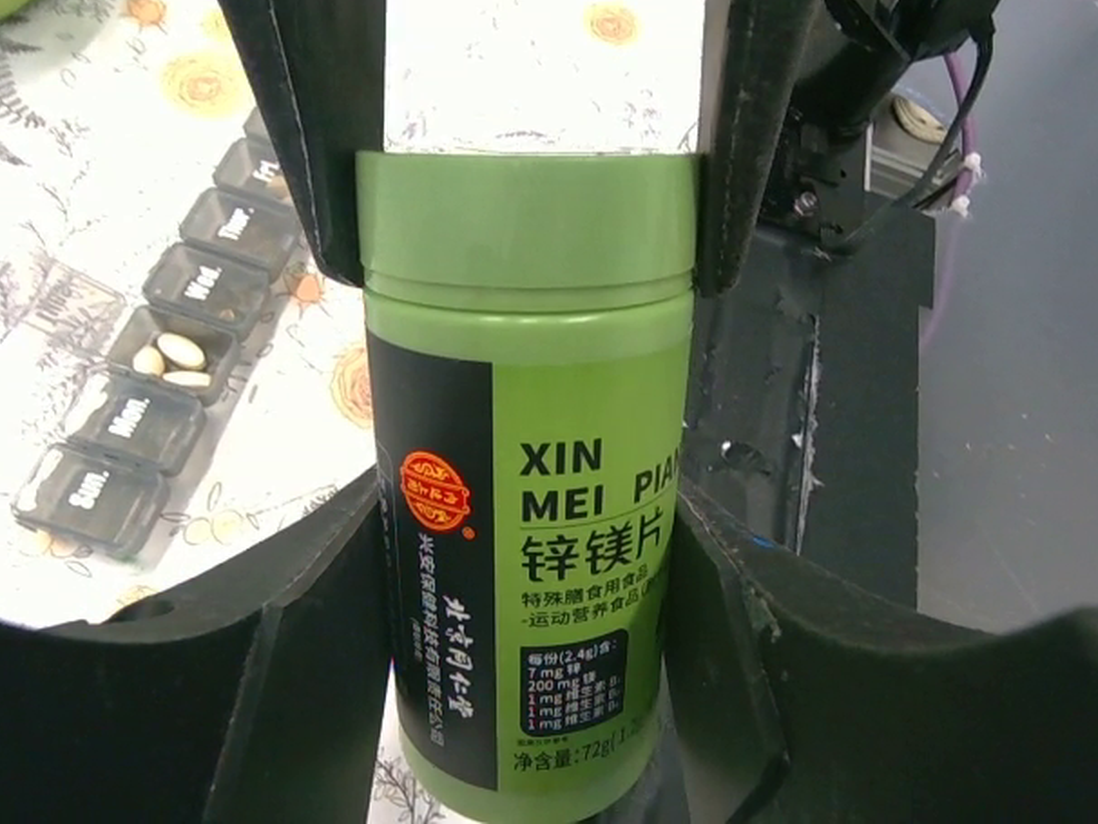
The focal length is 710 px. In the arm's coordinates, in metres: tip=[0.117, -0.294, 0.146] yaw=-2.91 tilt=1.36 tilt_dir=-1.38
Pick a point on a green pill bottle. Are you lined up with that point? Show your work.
Green pill bottle: at (528, 279)
Where the gripper would land if lowered vertically: (530, 481)
Gap right in the image ≈ -0.015 m
Gap up in the image ≈ -0.003 m
Image right, in the arm's axes = (cos(yaw), sin(yaw)) = (cos(-2.91), sin(-2.91)) = (-0.973, -0.230)
Image up, in the arm's axes = (-sin(yaw), cos(yaw)) = (0.230, -0.973)
Move = gap right × image right + gap up × image up = -0.015 × (-0.973, -0.230) + (-0.003) × (0.230, -0.973) = (0.014, 0.006) m
Target = tip + move = (0.117, -0.294) + (0.014, 0.006) = (0.131, -0.288) m
Distance to move = √(0.014² + 0.006²) = 0.015 m
Lined up (within 0.02 m)? 0.015 < 0.02, so yes
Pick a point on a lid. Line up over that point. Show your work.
Lid: at (520, 225)
Where the gripper would land if lowered vertically: (530, 481)
Gap right in the image ≈ -0.016 m
Gap up in the image ≈ 0.002 m
Image right, in the arm's axes = (cos(yaw), sin(yaw)) = (cos(-2.91), sin(-2.91)) = (-0.973, -0.230)
Image up, in the arm's axes = (-sin(yaw), cos(yaw)) = (0.230, -0.973)
Move = gap right × image right + gap up × image up = -0.016 × (-0.973, -0.230) + 0.002 × (0.230, -0.973) = (0.016, 0.002) m
Target = tip + move = (0.117, -0.294) + (0.016, 0.002) = (0.133, -0.292) m
Distance to move = √(0.016² + 0.002²) = 0.016 m
Lined up already (within 0.02 m)? 0.016 < 0.02, so yes
